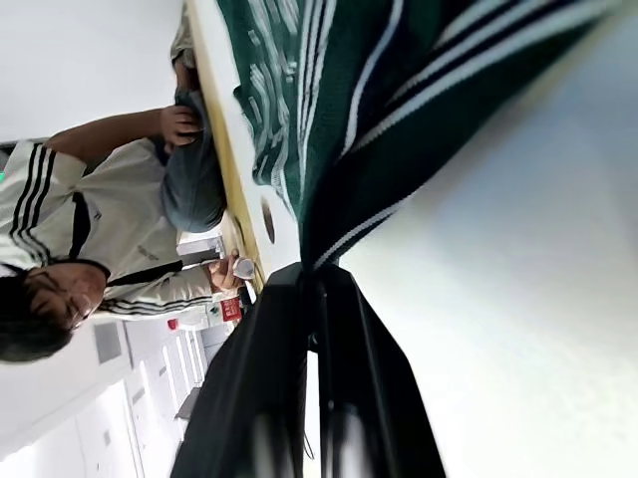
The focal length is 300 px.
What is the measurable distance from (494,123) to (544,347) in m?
0.05

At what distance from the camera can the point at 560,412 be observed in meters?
0.07

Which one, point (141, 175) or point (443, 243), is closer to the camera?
point (443, 243)

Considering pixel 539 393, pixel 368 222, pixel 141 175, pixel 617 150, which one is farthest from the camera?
pixel 141 175

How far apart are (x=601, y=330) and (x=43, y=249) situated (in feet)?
3.41

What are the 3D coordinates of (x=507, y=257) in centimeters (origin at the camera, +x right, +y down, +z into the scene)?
(4.4, 0.1, 7.0)

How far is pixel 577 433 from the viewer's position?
6.3 centimetres

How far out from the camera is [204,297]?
0.96 m

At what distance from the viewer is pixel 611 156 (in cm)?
4.9

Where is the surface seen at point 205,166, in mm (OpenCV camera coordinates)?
(-318, -246, 840)

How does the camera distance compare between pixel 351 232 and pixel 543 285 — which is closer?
pixel 543 285

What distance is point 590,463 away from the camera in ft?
0.20

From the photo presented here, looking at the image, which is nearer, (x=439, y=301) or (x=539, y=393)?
(x=539, y=393)

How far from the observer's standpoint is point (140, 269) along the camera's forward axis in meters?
0.89

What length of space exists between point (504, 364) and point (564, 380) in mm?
14

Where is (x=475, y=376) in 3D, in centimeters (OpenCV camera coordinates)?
(4.5, 3.5, 8.8)

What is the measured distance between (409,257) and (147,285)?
96.3 cm

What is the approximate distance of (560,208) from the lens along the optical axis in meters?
0.06

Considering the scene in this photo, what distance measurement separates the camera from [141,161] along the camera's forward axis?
3.125ft

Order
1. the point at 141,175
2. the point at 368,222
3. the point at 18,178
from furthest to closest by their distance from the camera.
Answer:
the point at 141,175
the point at 18,178
the point at 368,222

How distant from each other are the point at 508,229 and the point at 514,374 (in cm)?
3.7

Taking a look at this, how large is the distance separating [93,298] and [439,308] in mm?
903

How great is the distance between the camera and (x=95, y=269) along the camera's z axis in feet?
2.60
